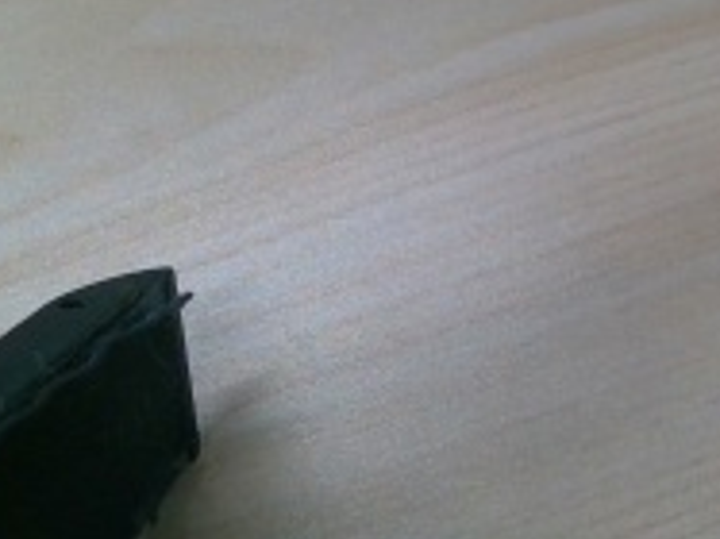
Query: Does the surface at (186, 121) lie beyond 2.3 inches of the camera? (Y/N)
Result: Y
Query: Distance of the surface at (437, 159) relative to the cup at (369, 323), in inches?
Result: Not visible
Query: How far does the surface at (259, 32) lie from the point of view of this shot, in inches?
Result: 5.2 inches
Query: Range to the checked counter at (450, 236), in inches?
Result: No checked counter in view
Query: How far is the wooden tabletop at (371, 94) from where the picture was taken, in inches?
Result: 4.9 inches
